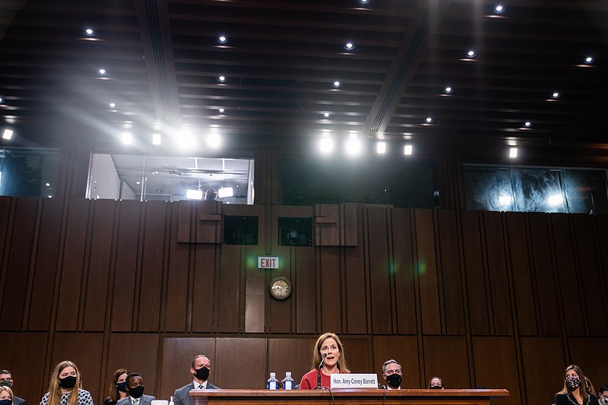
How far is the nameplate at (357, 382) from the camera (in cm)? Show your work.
Edges: (330, 381), (377, 381)
True size ~ 29.3 cm
Apparent size = 377 - 330 = 47 px
Focal length ~ 570 px
Depth = focal length * true size / apparent size = 570 * 29.3 / 47 = 355.3 cm
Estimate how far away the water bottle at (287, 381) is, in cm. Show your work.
Edges: (287, 371), (288, 390)
True size ~ 19.4 cm
Apparent size = sqrt((288 - 287)**2 + (390 - 371)**2) = 19 px
Depth = focal length * true size / apparent size = 570 * 19.4 / 19 = 582.0 cm
